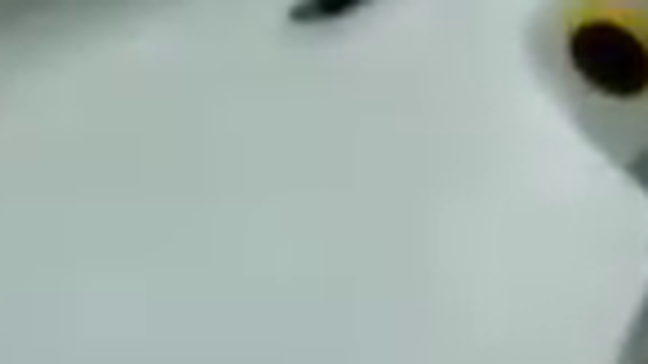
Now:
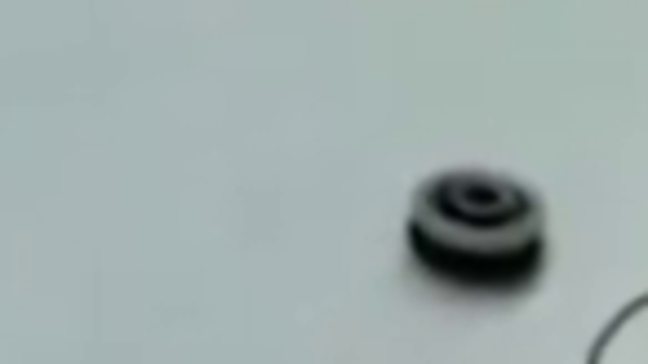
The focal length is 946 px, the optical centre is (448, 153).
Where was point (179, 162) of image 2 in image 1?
out of view
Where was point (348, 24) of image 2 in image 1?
out of view
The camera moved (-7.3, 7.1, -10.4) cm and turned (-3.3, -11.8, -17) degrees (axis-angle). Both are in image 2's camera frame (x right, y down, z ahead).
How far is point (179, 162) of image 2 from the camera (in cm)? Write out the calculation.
Same point in image 1: out of view, so can't triangulate
Depth ~ 33.2 cm
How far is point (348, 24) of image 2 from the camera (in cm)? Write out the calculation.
Same point in image 1: out of view, so can't triangulate
Depth ~ 45.9 cm
